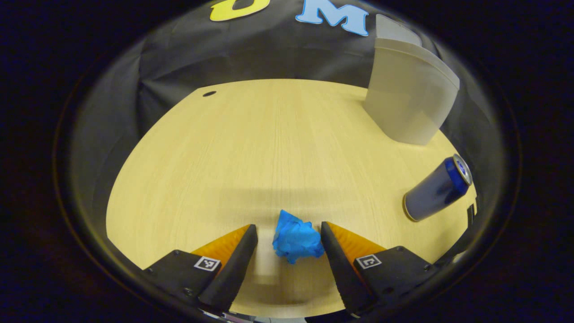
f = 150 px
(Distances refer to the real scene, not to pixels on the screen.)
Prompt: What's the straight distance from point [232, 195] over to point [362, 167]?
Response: ~20 centimetres

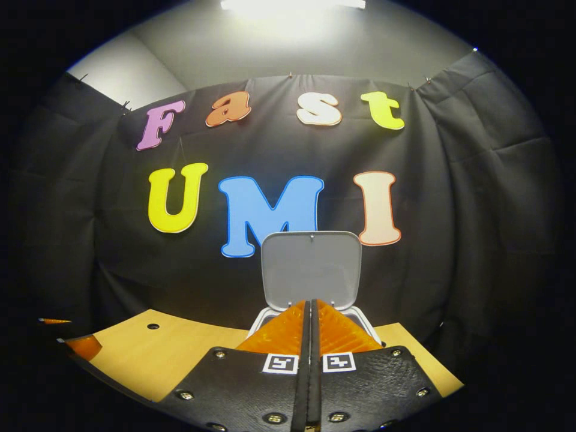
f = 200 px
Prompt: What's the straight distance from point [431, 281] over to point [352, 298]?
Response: ~49 centimetres

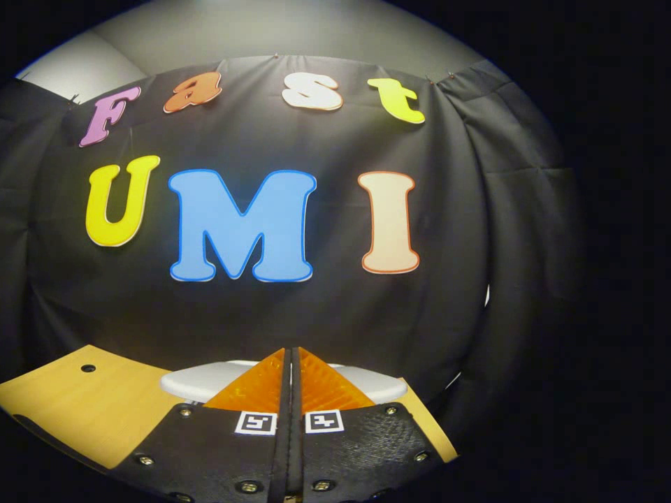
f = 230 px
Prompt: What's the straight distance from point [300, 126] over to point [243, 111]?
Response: ~18 centimetres

